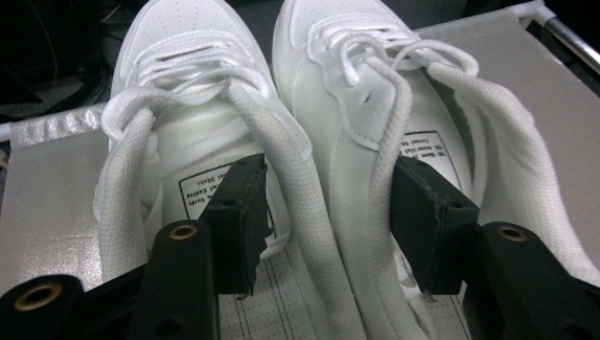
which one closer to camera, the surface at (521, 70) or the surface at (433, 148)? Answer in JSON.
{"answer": "surface at (433, 148)"}
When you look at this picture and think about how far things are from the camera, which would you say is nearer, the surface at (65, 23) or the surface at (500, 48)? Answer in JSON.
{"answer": "surface at (500, 48)"}
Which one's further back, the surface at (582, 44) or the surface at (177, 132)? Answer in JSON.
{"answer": "surface at (582, 44)"}
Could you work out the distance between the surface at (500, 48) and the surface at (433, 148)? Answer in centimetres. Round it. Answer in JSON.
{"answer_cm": 19}
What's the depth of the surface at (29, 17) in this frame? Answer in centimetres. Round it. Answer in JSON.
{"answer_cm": 108}
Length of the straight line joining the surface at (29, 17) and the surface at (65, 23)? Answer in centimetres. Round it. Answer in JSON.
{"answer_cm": 10}
